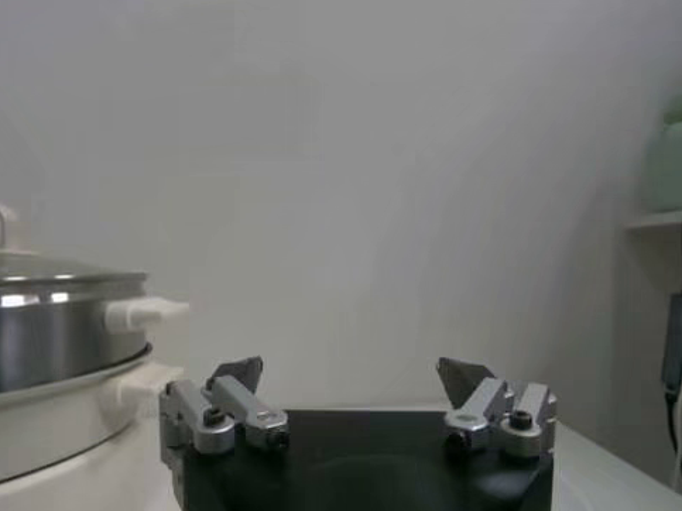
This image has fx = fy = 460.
point <213, 359> range from camera:
717 mm.
point <2, 299> range from camera:
286 mm.
point <510, 27> range from camera:
795 mm.
point <523, 19> range from camera:
799 mm.
point <603, 397> range from camera:
850 mm.
